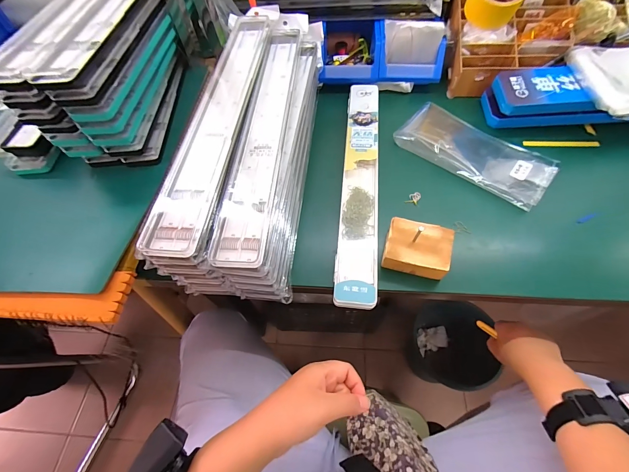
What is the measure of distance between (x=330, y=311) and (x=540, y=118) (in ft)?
2.266

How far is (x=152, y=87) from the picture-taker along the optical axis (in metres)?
0.472

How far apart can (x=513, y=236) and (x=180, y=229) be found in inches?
17.89

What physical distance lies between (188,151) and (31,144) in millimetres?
305

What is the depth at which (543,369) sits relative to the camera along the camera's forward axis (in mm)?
371

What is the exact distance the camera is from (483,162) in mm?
485

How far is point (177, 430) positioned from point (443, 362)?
0.894 metres

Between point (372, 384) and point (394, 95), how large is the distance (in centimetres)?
85.8

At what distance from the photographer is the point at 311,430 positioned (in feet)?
0.868

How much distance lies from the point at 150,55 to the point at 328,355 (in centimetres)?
94.6

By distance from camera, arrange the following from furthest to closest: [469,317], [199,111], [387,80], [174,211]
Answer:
[469,317]
[387,80]
[199,111]
[174,211]

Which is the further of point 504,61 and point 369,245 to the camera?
point 504,61

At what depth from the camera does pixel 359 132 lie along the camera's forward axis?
1.729 ft

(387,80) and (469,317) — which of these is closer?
(387,80)

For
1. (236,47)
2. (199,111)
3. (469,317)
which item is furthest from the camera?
(469,317)

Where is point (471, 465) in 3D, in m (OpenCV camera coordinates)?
(0.184, 0.269, 0.343)

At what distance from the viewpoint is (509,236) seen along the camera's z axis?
0.433 m

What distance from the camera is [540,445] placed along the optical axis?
33.5 centimetres

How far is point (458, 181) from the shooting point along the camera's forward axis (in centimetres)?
48.0

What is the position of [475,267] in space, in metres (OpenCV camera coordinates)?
(0.227, 0.045, 0.415)

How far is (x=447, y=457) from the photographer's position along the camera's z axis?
36.8 centimetres

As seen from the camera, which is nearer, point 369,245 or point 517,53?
point 369,245

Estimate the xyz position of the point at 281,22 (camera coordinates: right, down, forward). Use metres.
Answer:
(-0.059, -0.379, 0.523)
